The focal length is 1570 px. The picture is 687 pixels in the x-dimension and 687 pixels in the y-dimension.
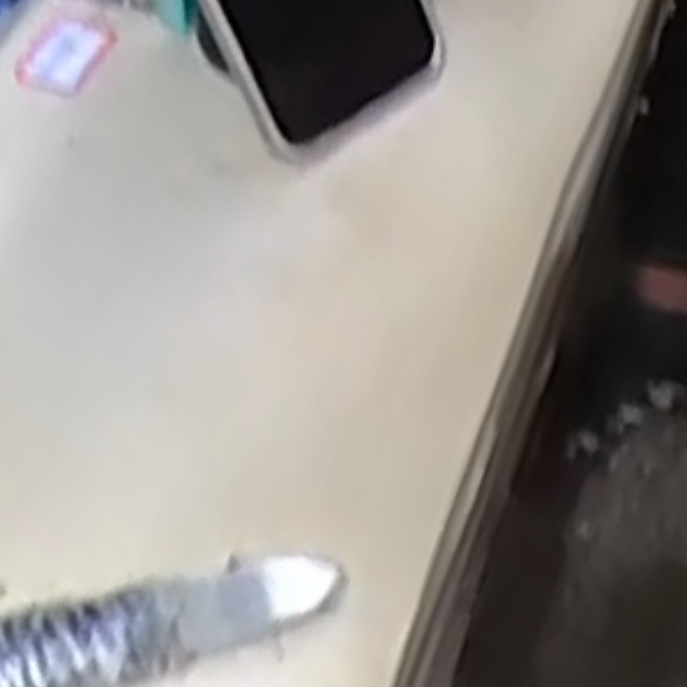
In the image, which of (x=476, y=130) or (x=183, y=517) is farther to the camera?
(x=476, y=130)

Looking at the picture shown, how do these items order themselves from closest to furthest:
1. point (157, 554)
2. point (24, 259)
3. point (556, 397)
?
point (157, 554)
point (24, 259)
point (556, 397)

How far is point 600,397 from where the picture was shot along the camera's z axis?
1231 millimetres

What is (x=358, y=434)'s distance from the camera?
49.6cm

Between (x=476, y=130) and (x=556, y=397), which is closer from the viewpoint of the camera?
(x=476, y=130)

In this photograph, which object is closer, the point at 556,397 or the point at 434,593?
the point at 434,593

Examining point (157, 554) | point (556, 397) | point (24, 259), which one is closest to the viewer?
point (157, 554)

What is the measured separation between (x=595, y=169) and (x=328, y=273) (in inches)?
4.47

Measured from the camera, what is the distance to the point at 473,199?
55.5cm

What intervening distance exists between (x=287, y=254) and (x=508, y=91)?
11.3 cm

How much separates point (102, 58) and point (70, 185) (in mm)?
64

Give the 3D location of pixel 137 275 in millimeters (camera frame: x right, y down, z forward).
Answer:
(-68, -23, 531)

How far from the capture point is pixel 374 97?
583mm

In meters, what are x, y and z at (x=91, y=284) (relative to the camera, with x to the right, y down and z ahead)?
(-0.082, -0.019, 0.526)

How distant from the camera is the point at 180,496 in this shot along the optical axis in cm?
48.0

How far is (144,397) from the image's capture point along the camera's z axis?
50.4 centimetres

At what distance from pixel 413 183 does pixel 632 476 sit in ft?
2.483

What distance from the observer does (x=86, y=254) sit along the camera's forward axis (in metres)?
0.533

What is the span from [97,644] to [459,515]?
120 mm

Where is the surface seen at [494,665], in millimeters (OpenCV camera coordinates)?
(113, 241, 1170)

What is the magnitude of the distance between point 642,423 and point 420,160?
0.736 m

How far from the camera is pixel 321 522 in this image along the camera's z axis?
18.57 inches

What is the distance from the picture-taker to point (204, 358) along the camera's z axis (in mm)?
515
